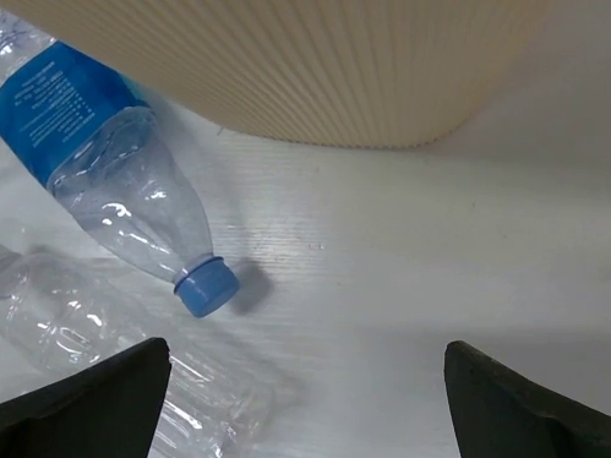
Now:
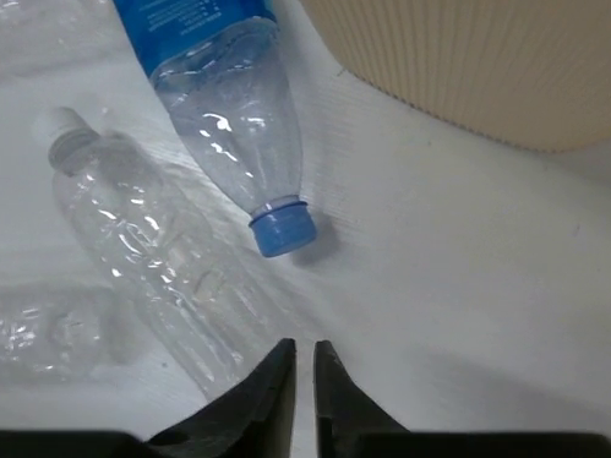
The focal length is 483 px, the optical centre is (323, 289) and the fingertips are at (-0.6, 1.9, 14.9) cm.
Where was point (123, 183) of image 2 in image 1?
[56, 289]
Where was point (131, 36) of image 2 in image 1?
[19, 155]
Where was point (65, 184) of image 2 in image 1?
out of view
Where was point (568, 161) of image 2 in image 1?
[446, 146]
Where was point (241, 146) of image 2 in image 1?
[150, 224]
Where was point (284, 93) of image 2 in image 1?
[173, 166]
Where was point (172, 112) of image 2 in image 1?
[73, 212]
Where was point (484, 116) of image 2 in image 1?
[359, 132]
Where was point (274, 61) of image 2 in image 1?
[156, 140]
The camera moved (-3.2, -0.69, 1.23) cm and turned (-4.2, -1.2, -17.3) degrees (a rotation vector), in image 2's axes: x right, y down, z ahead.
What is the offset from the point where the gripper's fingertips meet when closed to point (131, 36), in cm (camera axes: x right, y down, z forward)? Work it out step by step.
Match in image 1: (19, 155)
Lens distortion: small
Without the rotation = (19, 155) rotated by (4.2, 1.2, 17.3) degrees = (84, 33)
Shift in x = 84 − 131 = -47 px
Pixels from centre = 84 − 323 = -239 px
Depth = (focal length × move right − pixels from centre × move ahead) / shift = (483 × (-3.2) − (-239) × 1.23) / (-47) = (-1545.6 − (-293.97)) / (-47) = -1251.63 / (-47) = 26.6 cm
Right of the camera ≈ -10.7 cm
Down from the camera ≈ -14.2 cm
Offset = (right, down, depth) − fingertips = (-10.7, -14.2, 26.6) − (-0.6, 1.9, 14.9) = (-10.1, -16.1, 11.7) cm
Is that point where the fingertips would close? no
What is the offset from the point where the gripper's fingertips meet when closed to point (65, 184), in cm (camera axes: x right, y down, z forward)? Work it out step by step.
Match in image 1: out of view, so can't triangulate
Depth by eye ≈ 27.4 cm
Right of the camera ≈ -14.8 cm
Down from the camera ≈ -6.0 cm
Offset = (right, down, depth) − fingertips = (-14.8, -6.0, 27.4) − (-0.6, 1.9, 14.9) = (-14.2, -7.9, 12.5) cm
Is that point where the fingertips would close? no
